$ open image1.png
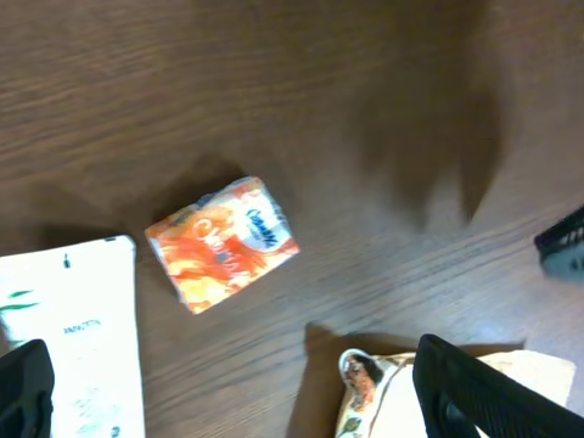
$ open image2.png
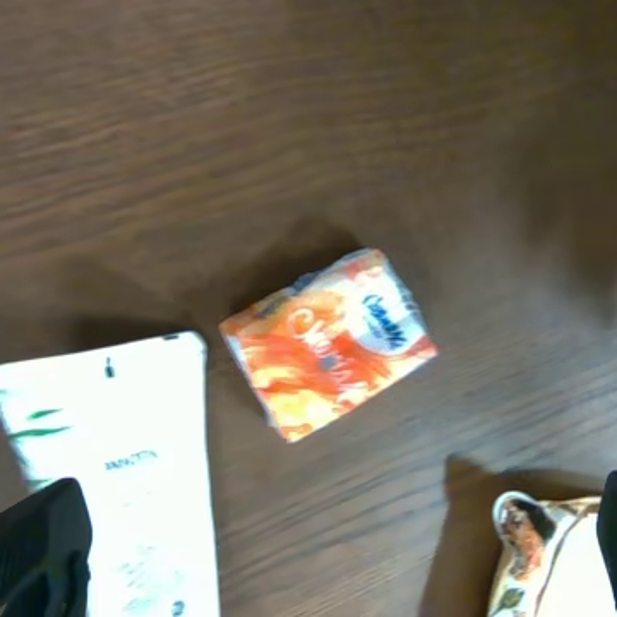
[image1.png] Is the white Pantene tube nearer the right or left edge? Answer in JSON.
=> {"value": "left"}
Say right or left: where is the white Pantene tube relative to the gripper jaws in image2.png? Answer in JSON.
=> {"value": "left"}
